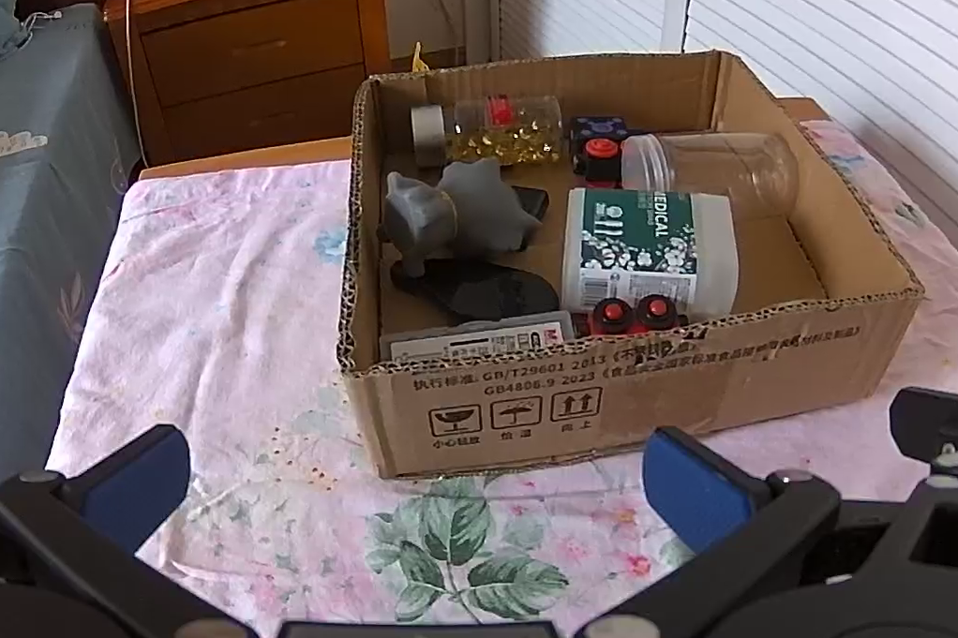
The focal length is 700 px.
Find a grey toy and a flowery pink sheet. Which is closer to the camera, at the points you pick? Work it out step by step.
Grey toy: at (469, 215), depth ≈ 34.7 cm
Flowery pink sheet: at (214, 311), depth ≈ 39.0 cm
Compare the depths: 34.7 < 39.0
Answer: grey toy
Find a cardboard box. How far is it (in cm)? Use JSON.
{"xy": [823, 337], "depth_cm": 25.4}
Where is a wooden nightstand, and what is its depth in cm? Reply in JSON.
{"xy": [255, 50], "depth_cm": 114.3}
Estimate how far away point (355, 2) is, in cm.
113.9
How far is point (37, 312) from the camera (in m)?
0.612
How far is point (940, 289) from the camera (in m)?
0.341
